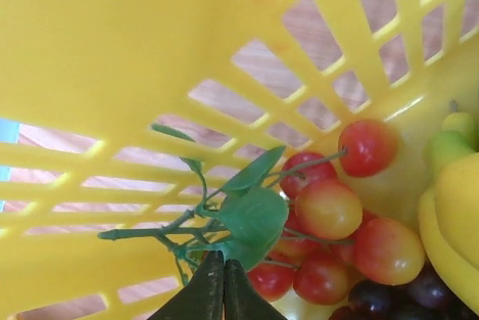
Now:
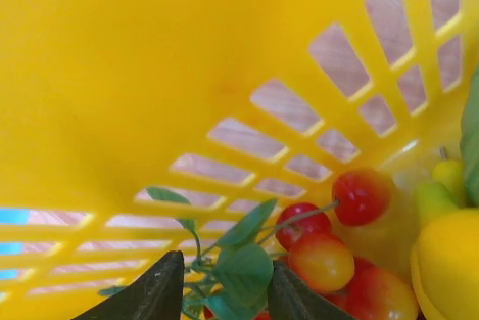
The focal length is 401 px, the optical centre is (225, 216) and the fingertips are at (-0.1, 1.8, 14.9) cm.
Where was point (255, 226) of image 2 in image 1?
[263, 172]
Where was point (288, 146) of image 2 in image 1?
[305, 85]
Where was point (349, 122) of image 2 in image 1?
[368, 64]
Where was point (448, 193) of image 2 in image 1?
[464, 139]
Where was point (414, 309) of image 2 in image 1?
[420, 257]
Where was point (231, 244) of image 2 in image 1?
[237, 190]
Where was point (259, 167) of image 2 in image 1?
[274, 107]
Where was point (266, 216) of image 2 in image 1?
[273, 163]
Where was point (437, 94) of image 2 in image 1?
[453, 43]
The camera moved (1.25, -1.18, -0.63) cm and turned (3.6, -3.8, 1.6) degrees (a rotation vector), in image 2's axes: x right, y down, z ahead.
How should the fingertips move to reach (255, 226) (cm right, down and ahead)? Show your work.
Match in image 1: (263, 172)
Lens distortion: small
Without the rotation = (263, 172) rotated by (-3.6, 3.8, -1.6) degrees = (289, 196)
Parallax in x = 289 - 255 = 34 px
Pixels from centre = 289 - 225 = 64 px
Depth = (focal length * move right - pixels from centre * move ahead) / parallax = (401 * 1.25 - 64 * (-0.63)) / 34 = (501.25 - (-40.32)) / 34 = 541.57 / 34 = 15.9 cm
Right of the camera = (x - centre x) * depth / focal length = (255 - 225) * 15.9 / 401 = 1.2 cm
Down from the camera = (y - centre y) * depth / focal length = (226 - 216) * 15.9 / 401 = 0.4 cm
From the fingertips = (right, down, depth) - fingertips = (1.2, 0.4, 15.9) - (-0.1, 1.8, 14.9) = (1.3, -1.4, 1.0) cm
Between the fingers? no
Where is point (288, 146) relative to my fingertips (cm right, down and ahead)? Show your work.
Match in image 1: (305, 85)
Lens distortion: small
Without the rotation = (305, 85) rotated by (-3.6, 3.8, -1.6) degrees = (328, 108)
Parallax in x = 328 - 288 = 40 px
Pixels from centre = 328 - 225 = 103 px
Depth = (focal length * move right - pixels from centre * move ahead) / parallax = (401 * 1.25 - 103 * (-0.63)) / 40 = (501.25 - (-64.89)) / 40 = 566.14 / 40 = 14.2 cm
Right of the camera = (x - centre x) * depth / focal length = (288 - 225) * 14.2 / 401 = 2.2 cm
Down from the camera = (y - centre y) * depth / focal length = (146 - 216) * 14.2 / 401 = -2.5 cm
From the fingertips = (right, down, depth) - fingertips = (2.2, -2.5, 14.2) - (-0.1, 1.8, 14.9) = (2.3, -4.3, -0.7) cm
Between the fingers? no
